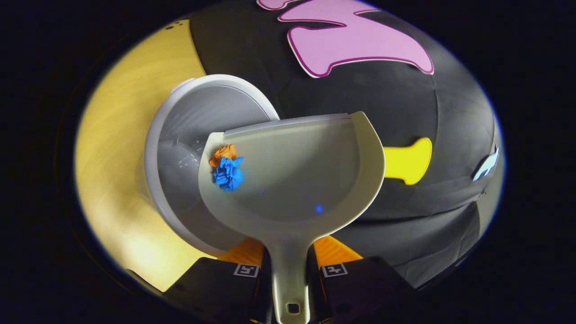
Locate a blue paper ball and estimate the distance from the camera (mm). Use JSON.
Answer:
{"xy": [228, 174], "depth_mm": 152}

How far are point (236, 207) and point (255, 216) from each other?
0.03 m

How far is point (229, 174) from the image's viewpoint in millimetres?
152

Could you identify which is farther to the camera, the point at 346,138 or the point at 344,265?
the point at 346,138

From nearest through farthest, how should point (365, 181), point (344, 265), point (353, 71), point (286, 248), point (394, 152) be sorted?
1. point (344, 265)
2. point (286, 248)
3. point (365, 181)
4. point (353, 71)
5. point (394, 152)

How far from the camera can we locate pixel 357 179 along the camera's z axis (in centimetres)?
14.5

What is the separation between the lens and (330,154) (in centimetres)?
15.7

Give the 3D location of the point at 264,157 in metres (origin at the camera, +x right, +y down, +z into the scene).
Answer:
(-0.028, -0.011, 0.165)

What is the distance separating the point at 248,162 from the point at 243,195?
1.71 inches

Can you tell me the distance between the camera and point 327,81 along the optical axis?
259 millimetres

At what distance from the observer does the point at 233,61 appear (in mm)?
275

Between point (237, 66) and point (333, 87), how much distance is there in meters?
0.26

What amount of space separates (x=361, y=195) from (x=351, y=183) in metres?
0.02

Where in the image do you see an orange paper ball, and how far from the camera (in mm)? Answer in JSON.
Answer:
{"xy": [223, 152], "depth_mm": 162}

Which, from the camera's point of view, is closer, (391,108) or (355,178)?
(355,178)

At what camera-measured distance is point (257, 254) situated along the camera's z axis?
8.7cm

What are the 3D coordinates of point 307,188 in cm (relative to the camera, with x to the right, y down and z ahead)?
(2.0, 2.8, 15.1)

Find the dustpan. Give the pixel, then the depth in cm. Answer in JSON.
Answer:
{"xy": [292, 180], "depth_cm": 15.6}

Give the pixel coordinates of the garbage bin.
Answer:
(179, 135)

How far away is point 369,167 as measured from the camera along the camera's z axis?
138 mm

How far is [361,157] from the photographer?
5.95 inches
